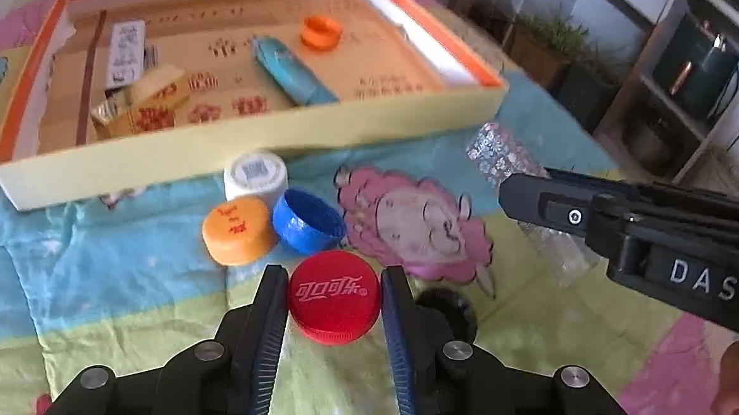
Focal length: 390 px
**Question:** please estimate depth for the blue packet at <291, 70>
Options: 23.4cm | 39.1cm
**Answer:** 23.4cm

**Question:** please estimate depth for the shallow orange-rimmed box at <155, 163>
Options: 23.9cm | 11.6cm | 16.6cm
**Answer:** 16.6cm

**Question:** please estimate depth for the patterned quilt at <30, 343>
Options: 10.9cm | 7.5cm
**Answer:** 10.9cm

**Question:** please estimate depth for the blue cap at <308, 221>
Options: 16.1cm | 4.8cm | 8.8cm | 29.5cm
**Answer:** 16.1cm

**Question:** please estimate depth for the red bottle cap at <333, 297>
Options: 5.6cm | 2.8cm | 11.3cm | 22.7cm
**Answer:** 11.3cm

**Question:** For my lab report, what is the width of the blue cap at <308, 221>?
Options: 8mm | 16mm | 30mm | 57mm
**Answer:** 30mm

